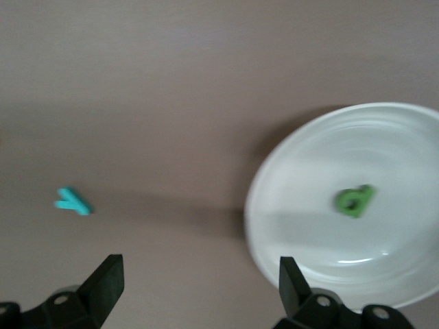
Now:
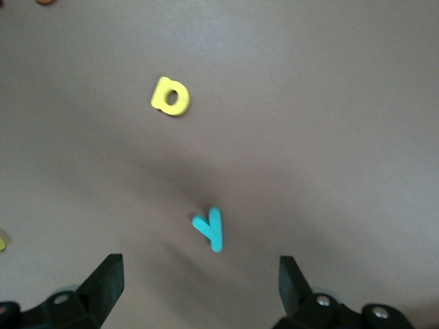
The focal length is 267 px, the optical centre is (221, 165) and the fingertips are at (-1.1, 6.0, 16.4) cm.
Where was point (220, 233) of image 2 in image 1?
[79, 201]
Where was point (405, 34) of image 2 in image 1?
out of view
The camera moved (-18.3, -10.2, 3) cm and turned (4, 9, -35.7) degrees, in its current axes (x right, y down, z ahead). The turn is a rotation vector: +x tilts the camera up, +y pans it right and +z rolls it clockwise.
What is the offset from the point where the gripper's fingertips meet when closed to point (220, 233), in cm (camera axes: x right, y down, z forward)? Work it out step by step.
Match in image 1: (79, 201)
Lens distortion: small
Corrected for the turn = (79, 201) rotated by (-4, -9, 35.7) degrees = (23, 110)
Disparity in x = 23 - 220 = -197 px
Pixels from centre = 23 - 221 = -198 px
Depth = (focal length * move right - pixels from centre * move ahead) / disparity = (267 * (-18.3) - (-198) * 3) / (-197) = (-4886.1 - (-594)) / (-197) = -4292.1 / (-197) = 21.8 cm
Right of the camera = (x - centre x) * depth / focal length = (220 - 221) * 21.8 / 267 = -0.1 cm
Down from the camera = (y - centre y) * depth / focal length = (233 - 165) * 21.8 / 267 = 5.6 cm
From the fingertips = (right, down, depth) - fingertips = (-0.1, 5.6, 21.8) - (-1.1, 6.0, 16.4) = (1.0, -0.4, 5.4) cm
Is that point where the fingertips would close? no
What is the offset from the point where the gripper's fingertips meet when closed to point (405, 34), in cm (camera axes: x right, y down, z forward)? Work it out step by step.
Match in image 1: out of view, so can't triangulate
Estimated depth: about 18.4 cm
Right of the camera: about 12.9 cm
Down from the camera: about -9.2 cm
From the fingertips = (right, down, depth) - fingertips = (12.9, -9.2, 18.4) - (-1.1, 6.0, 16.4) = (14.0, -15.2, 2.0) cm
Is that point where the fingertips would close? no
